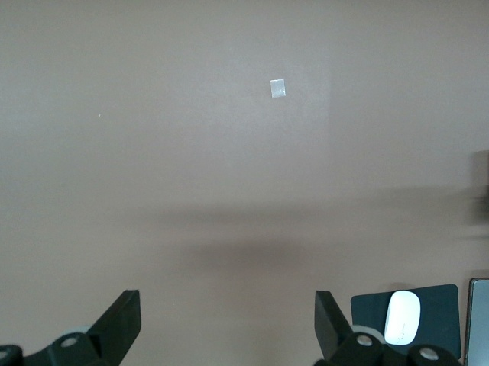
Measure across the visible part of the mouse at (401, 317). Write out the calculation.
Real span ≈ 5.9 cm
Opposite edges: (387, 315), (419, 320)
Span in the image = √((419 - 387)² + (320 - 315)²) = 32 px
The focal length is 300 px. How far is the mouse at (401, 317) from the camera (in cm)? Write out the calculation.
Distance = focal length × real span / span in the image = 300 × 5.9 / 32 = 55.3 cm
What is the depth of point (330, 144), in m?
0.53
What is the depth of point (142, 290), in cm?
58.4
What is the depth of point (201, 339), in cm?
59.7
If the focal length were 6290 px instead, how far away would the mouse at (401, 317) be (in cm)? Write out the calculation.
Distance = focal length × real span / span in the image = 6290 × 5.9 / 32 = 1159.7 cm
